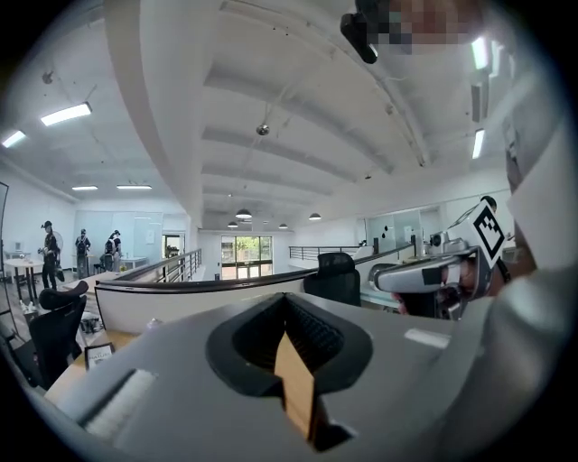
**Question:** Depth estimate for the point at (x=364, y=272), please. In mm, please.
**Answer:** Close to 1410 millimeters.

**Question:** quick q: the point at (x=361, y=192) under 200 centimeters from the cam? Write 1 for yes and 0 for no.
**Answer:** 0

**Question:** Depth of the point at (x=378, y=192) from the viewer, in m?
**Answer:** The depth is 4.701 meters.

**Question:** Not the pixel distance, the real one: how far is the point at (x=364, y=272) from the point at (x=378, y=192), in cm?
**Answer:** Approximately 472.3 centimeters.

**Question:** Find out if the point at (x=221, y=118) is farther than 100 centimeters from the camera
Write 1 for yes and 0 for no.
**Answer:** 1

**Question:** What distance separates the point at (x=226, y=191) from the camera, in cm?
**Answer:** It's roughly 537.3 centimeters from the lens.

